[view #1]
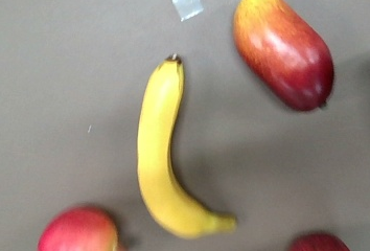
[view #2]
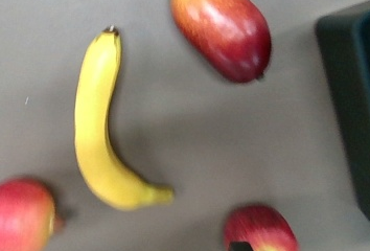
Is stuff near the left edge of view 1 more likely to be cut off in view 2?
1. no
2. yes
2
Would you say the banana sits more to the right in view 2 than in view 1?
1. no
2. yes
1
